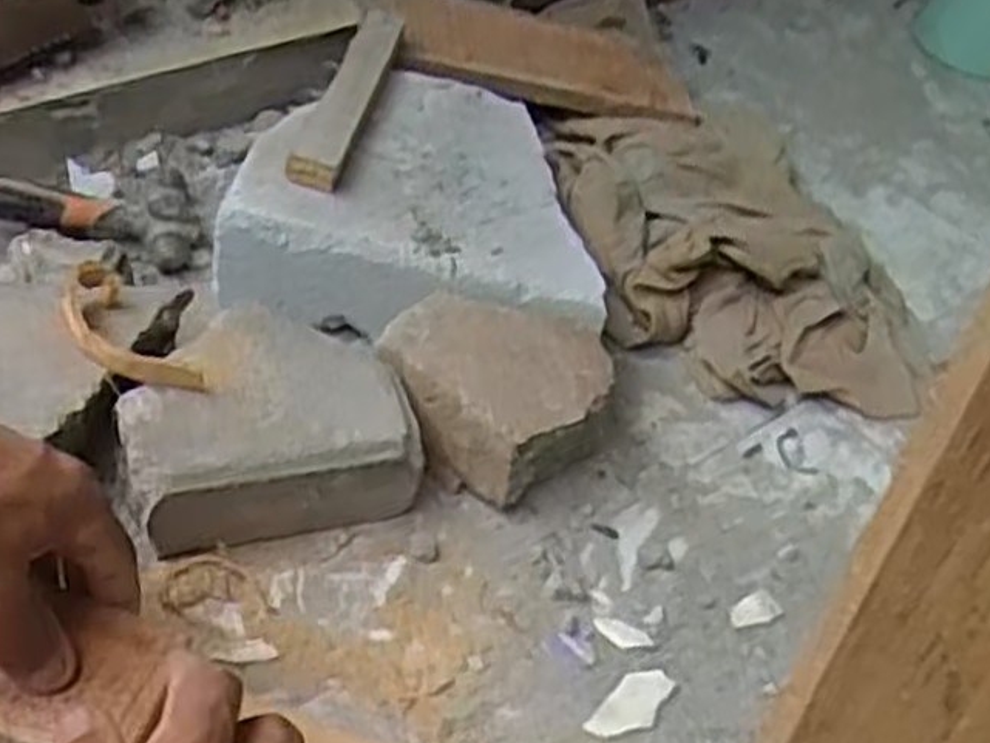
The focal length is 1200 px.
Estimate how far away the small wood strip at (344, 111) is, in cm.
81.7
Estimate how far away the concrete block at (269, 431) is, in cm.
64.2
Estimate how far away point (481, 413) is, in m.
0.632
